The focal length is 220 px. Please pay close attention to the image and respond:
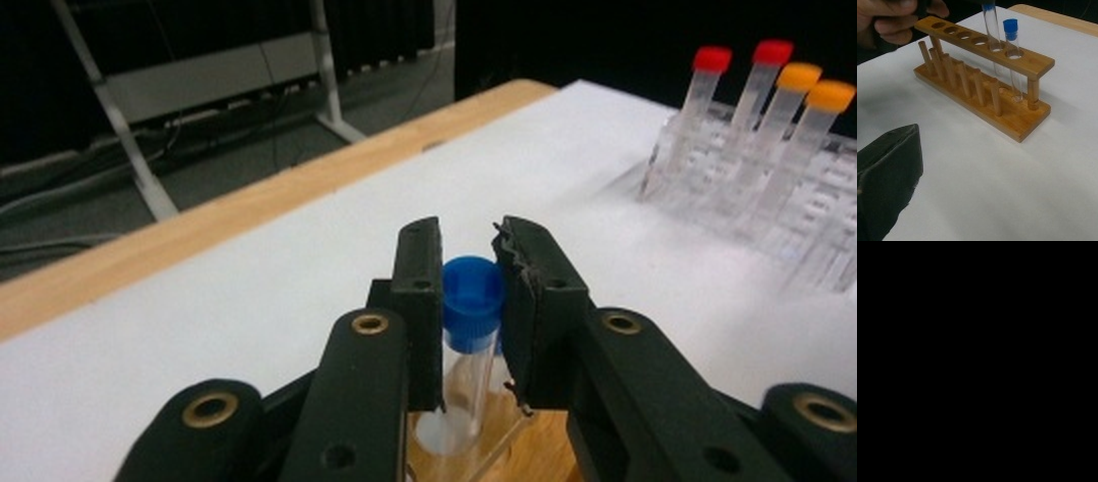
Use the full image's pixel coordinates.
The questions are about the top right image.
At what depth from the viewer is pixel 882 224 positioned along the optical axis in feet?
0.224

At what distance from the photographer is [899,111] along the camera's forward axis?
13.93 inches

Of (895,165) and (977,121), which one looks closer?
(895,165)

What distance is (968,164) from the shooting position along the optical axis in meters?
0.266

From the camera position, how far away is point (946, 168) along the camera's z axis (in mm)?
266

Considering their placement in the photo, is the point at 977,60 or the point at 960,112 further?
the point at 977,60

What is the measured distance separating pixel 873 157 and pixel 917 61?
41.2cm

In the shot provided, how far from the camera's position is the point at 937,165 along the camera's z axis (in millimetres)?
272

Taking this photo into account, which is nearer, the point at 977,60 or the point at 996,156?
the point at 996,156

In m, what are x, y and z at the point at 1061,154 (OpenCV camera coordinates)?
(0.099, 0.040, 0.251)

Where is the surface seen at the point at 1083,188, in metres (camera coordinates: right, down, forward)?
(0.110, 0.071, 0.218)

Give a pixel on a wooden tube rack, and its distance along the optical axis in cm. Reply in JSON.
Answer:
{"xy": [1015, 120], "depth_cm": 28.0}

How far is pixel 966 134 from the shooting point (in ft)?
0.980

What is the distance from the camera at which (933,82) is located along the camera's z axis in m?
0.367

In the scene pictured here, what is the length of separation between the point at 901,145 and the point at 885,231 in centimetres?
2.6

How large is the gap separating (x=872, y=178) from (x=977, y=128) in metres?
0.242

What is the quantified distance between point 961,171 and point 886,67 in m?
0.293

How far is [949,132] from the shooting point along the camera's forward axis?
307 mm
